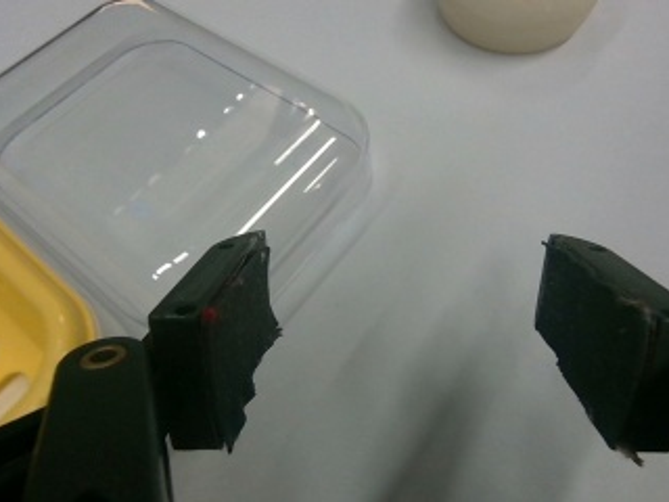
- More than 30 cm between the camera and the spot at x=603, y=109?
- no
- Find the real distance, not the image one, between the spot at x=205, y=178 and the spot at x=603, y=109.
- ~15.0 cm
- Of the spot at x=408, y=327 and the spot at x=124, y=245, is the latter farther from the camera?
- yes
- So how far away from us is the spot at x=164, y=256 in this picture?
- 15.7 cm.
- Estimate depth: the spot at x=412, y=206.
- About 15.5 cm.
